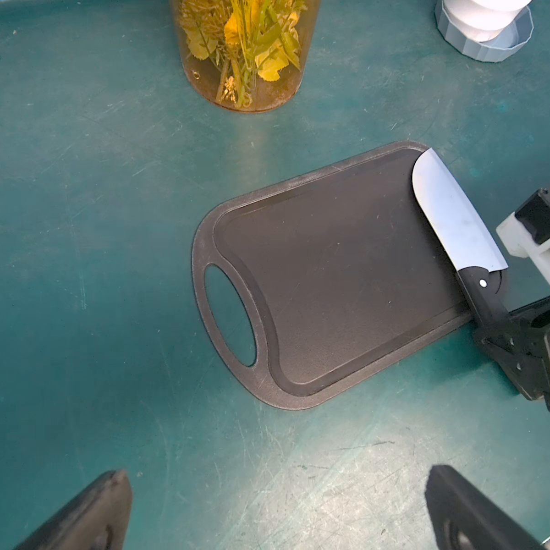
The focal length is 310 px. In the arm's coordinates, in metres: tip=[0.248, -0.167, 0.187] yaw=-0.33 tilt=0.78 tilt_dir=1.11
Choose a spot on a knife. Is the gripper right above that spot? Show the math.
Knife: pixel (451, 214)
Spot straight below the gripper: (253, 420)
Gap right in the picture ~ 0.205 m
Gap up in the picture ~ 0.191 m
Picture right, in the arm's axes = (cos(yaw), sin(yaw)) = (cos(-0.33), sin(-0.33)) = (0.946, -0.324)
Picture up, in the arm's axes = (-sin(yaw), cos(yaw)) = (0.324, 0.946)
Move = gap right * picture right + gap up * picture up = 0.205 * (0.946, -0.324) + 0.191 * (0.324, 0.946) = (0.256, 0.114) m
Target = tip + move = (0.248, -0.167) + (0.256, 0.114) = (0.504, -0.053) m
Length of the move = sqrt(0.256**2 + 0.114**2) = 0.280 m
Lined up (within 0.02 m)? 0.280 >= 0.02, so no
